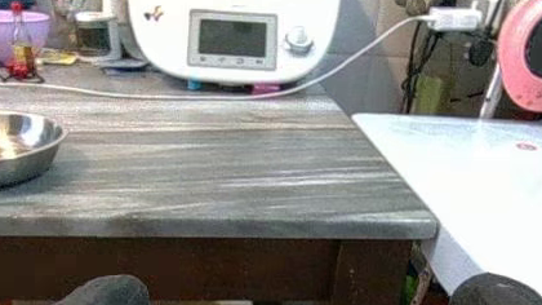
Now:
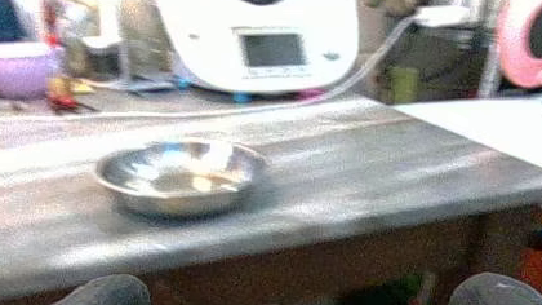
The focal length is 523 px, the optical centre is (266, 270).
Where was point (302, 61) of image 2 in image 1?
[263, 53]
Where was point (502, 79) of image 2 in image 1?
[505, 99]
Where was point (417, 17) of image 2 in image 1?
[423, 18]
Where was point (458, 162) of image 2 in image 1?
[319, 180]
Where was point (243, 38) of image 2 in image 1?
[200, 22]
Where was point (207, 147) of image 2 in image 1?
[28, 122]
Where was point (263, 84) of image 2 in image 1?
[209, 73]
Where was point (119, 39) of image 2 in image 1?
[109, 15]
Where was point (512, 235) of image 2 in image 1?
[364, 276]
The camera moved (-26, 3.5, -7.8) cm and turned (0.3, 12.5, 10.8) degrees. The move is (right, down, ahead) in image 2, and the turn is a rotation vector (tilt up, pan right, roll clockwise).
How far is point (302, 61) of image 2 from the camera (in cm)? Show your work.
Match in image 1: (263, 53)
Lens distortion: small
Corrected for the turn = (263, 53) rotated by (-0.3, -12.5, -10.8) degrees = (105, 64)
Parallax in x = 105 - 302 = -197 px
Pixels from centre = 105 - 266 = -161 px
Depth = (focal length * move right - pixels from centre * move ahead) / parallax = (523 * (-26) - (-161) * (-7.8)) / (-197) = (-13598 - 1255.8) / (-197) = -14853.8 / (-197) = 75.4 cm
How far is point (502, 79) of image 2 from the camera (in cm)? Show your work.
Match in image 1: (505, 99)
Lens distortion: small
Corrected for the turn = (505, 99) rotated by (-0.3, -12.5, -10.8) degrees = (345, 84)
Parallax in x = 345 - 502 = -157 px
Pixels from centre = 345 - 266 = 79 px
Depth = (focal length * move right - pixels from centre * move ahead) / parallax = (523 * (-26) - 79 * (-7.8)) / (-157) = (-13598 - (-616.2)) / (-157) = -12981.8 / (-157) = 82.7 cm
